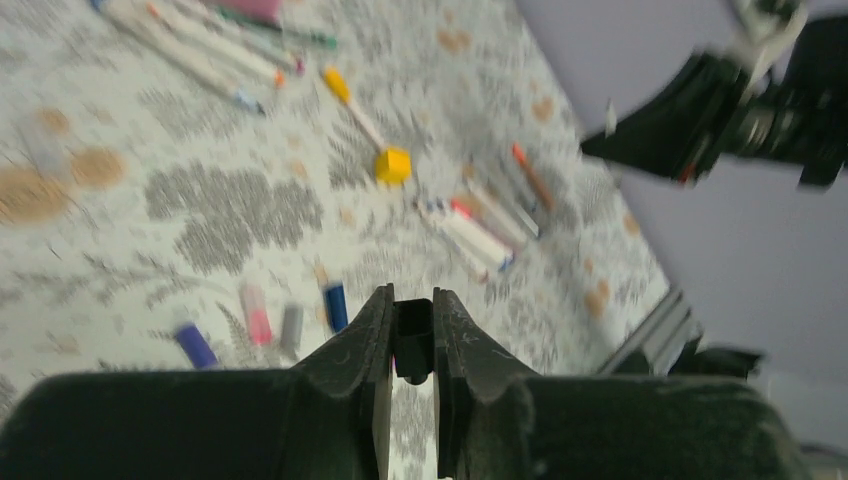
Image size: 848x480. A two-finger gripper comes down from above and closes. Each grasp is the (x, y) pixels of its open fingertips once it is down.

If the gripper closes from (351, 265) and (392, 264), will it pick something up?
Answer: No

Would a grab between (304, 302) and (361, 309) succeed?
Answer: Yes

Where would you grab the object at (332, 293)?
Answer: [[309, 305], [357, 301]]

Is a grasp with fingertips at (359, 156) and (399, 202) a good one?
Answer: No

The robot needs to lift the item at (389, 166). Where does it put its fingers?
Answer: [[369, 148], [408, 193]]

